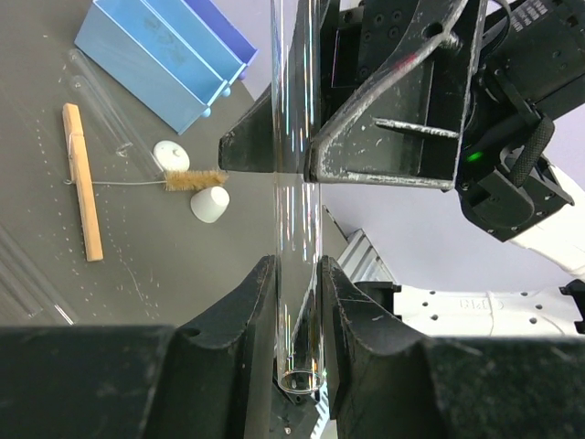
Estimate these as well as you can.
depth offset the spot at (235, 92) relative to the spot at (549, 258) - 34.8 cm
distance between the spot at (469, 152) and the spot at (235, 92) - 50.1 cm
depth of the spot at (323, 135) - 11.7 cm
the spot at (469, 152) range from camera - 24.9 cm
